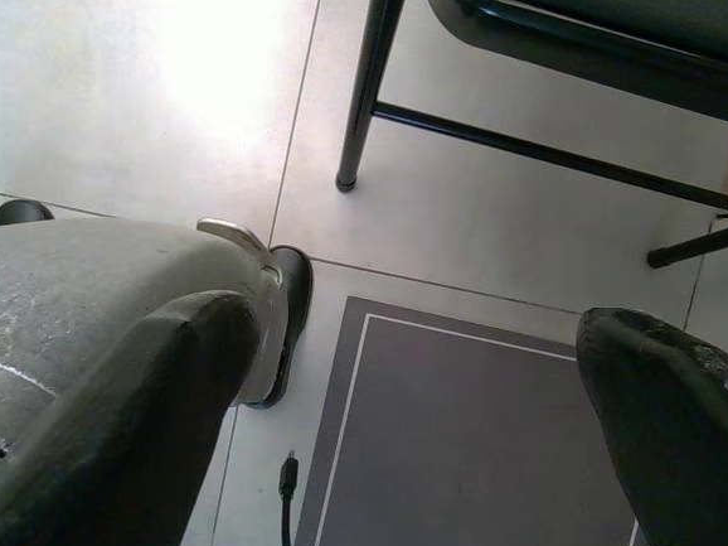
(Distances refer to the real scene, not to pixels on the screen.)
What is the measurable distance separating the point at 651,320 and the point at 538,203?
576mm

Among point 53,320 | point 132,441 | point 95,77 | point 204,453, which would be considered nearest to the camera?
point 132,441

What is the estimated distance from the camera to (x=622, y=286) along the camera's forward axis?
636 millimetres

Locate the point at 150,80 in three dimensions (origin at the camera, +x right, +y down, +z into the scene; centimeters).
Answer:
(-24.6, -22.2, 59.5)

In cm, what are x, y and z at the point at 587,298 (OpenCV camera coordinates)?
(28.3, 3.2, 63.7)

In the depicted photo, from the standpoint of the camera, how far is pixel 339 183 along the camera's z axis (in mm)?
611

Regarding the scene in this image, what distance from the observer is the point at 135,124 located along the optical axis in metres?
0.60

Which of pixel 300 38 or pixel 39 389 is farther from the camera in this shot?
pixel 300 38

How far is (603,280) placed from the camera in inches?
24.98

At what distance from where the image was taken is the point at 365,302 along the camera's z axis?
63.0cm

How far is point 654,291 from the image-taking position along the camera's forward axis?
2.087ft

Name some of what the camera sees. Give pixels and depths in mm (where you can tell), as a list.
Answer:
- dark grey mat (465, 458): 645 mm
- thin black cable (287, 515)

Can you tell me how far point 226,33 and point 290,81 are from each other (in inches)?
3.53

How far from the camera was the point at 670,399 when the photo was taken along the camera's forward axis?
6.9 cm

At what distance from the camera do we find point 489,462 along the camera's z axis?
0.65 metres

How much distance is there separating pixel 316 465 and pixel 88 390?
609mm

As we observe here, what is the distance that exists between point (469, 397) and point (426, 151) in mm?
310

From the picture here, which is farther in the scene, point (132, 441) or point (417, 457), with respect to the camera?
point (417, 457)
